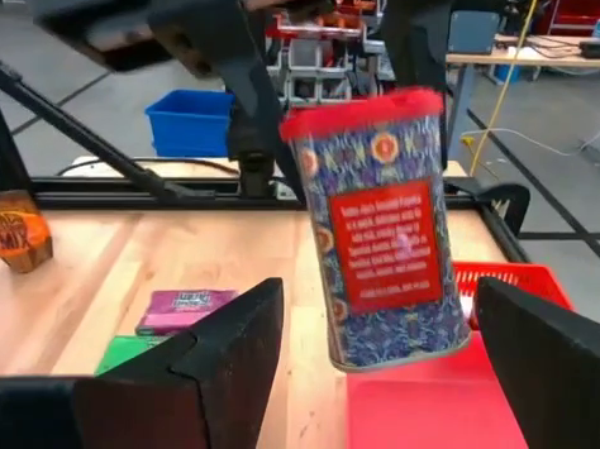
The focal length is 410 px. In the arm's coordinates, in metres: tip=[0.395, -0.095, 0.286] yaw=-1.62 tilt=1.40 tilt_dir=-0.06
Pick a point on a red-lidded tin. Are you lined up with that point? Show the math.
Red-lidded tin: at (386, 228)
Going straight down, the gripper lands at: (370, 351)
Gap right in the picture ≈ 0.002 m
Gap up in the picture ≈ 0.015 m
Picture right, in the arm's axes = (cos(yaw), sin(yaw)) = (cos(-1.62), sin(-1.62)) = (-0.049, -0.999)
Picture up, in the arm's axes = (-sin(yaw), cos(yaw)) = (0.999, -0.049)
Move = gap right × picture right + gap up × picture up = 0.002 × (-0.049, -0.999) + 0.015 × (0.999, -0.049) = (0.015, -0.003) m
Goal = tip + move = (0.395, -0.095) + (0.015, -0.003) = (0.410, -0.098) m
Length of the move = √(0.015² + (-0.003)²) = 0.015 m
Lined up (within 0.02 m)? 0.015 < 0.02, so yes
